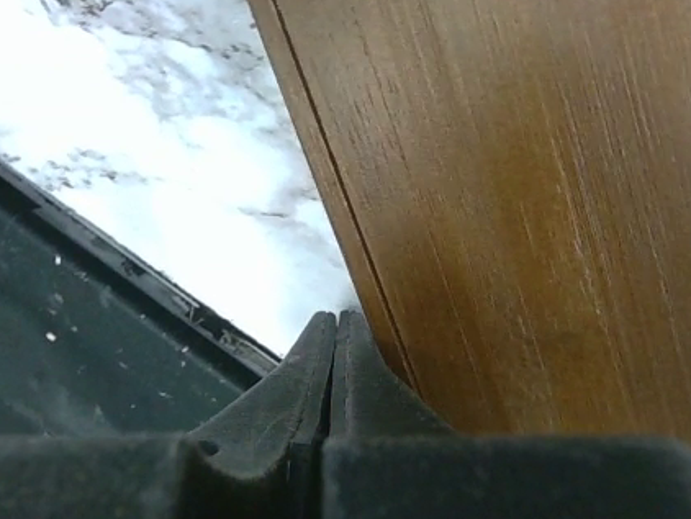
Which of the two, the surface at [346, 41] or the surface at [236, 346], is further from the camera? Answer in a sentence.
It would be the surface at [236, 346].

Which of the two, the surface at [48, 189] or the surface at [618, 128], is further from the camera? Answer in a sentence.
It would be the surface at [48, 189].

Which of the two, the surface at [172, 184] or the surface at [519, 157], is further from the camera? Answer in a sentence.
It would be the surface at [172, 184].

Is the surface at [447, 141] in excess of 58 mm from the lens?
yes

